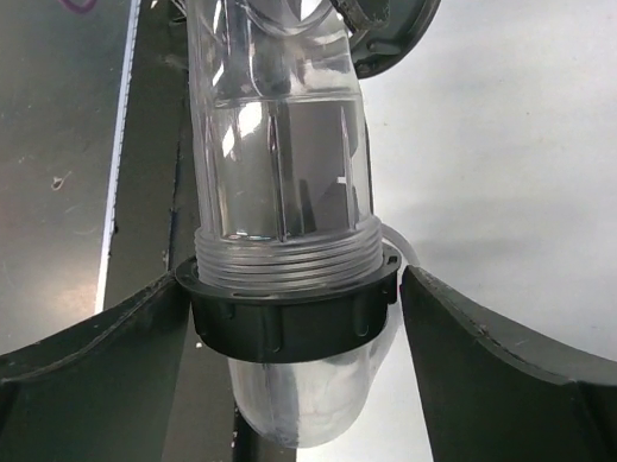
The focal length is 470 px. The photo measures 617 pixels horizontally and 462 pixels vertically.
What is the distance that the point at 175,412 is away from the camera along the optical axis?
312 millimetres

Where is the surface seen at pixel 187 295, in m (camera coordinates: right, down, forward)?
(-0.038, 0.020, 0.145)

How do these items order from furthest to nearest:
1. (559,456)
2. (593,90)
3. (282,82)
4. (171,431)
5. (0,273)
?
1. (0,273)
2. (171,431)
3. (593,90)
4. (282,82)
5. (559,456)

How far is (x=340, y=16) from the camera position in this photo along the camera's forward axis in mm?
118

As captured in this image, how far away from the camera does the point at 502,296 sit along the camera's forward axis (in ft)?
0.84

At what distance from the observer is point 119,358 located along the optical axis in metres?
0.09

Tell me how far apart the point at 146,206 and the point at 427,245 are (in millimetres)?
213

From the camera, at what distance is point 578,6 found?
272 millimetres

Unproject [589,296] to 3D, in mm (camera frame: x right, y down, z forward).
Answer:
(144, 34, 240)

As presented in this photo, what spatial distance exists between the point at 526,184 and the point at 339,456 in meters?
0.19

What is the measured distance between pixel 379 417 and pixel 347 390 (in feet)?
0.44

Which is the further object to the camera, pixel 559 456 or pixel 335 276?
pixel 335 276

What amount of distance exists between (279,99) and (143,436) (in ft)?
0.28

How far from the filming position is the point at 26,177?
418mm

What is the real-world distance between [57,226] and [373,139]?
0.28 meters

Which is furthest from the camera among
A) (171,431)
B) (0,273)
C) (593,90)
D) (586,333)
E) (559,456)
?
(0,273)

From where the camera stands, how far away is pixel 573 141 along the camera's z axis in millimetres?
258

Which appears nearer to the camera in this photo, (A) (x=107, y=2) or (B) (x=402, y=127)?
(B) (x=402, y=127)

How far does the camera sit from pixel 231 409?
0.979ft

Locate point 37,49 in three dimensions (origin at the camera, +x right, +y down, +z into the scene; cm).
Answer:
(-27.2, -18.2, 45.4)

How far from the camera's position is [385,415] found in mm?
265

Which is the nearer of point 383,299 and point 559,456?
point 559,456

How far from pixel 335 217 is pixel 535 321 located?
6.85 inches
